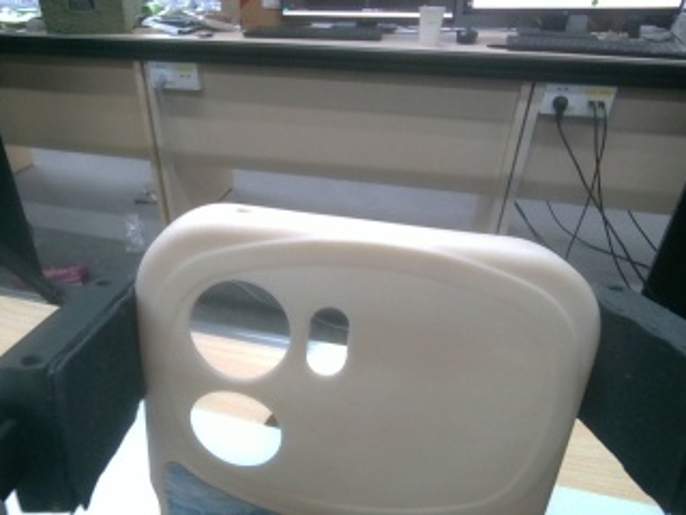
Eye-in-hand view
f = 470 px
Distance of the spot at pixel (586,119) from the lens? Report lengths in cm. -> 130.0 centimetres
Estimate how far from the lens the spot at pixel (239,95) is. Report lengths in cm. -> 147.7 centimetres
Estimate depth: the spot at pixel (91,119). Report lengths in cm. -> 160.2 centimetres
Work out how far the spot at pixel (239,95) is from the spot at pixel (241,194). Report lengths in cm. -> 79.6 centimetres
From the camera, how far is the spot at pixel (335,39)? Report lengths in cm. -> 144.8 centimetres
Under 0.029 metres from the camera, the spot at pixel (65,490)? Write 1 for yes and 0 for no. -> 0
